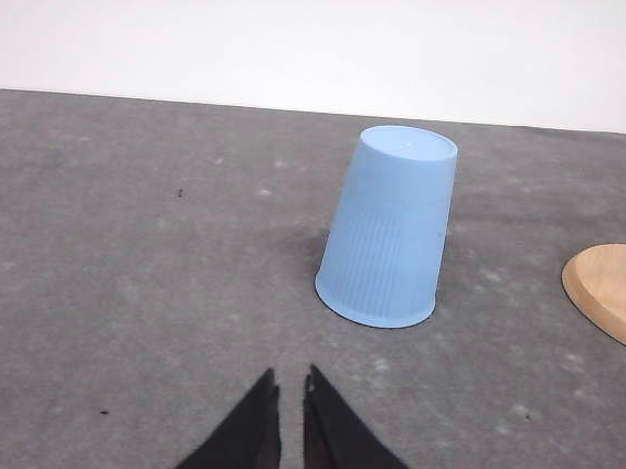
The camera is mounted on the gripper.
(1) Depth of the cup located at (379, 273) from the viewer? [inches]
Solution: 12.0in
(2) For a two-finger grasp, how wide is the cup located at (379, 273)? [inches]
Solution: 2.7in
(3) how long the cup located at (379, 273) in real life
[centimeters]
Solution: 12.5cm
